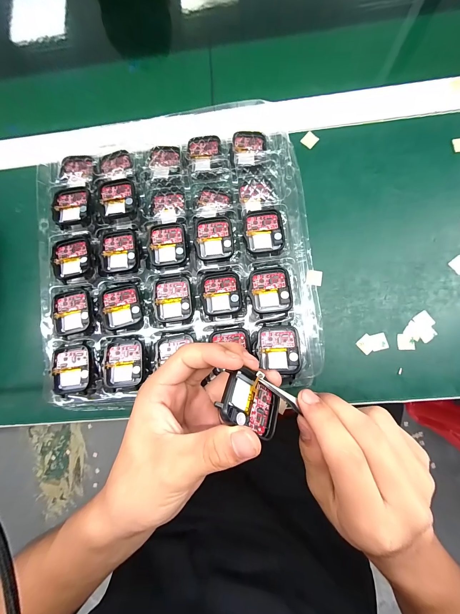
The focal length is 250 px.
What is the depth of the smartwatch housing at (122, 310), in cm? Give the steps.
Edges: (122, 285), (122, 328)
Actual size ~ 4.2 cm
Size in the image = 328 - 285 = 43 px
Depth = focal length * actual size / size in the image = 250 * 4.2 / 43 = 24.4 cm
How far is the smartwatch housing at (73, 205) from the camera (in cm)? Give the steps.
Edges: (71, 188), (71, 225)
Actual size ~ 3.9 cm
Size in the image = 225 - 188 = 37 px
Depth = focal length * actual size / size in the image = 250 * 3.9 / 37 = 26.4 cm
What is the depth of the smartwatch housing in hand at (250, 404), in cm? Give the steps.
Edges: (215, 402), (275, 428)
Actual size ~ 4.2 cm
Size in the image = sqrt((275 - 215)**2 + (428 - 402)**2) = 65 px
Depth = focal length * actual size / size in the image = 250 * 4.2 / 65 = 16.2 cm
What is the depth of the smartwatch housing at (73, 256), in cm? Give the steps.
Edges: (71, 238), (71, 279)
Actual size ~ 4.1 cm
Size in the image = 279 - 238 = 41 px
Depth = focal length * actual size / size in the image = 250 * 4.1 / 41 = 25.0 cm
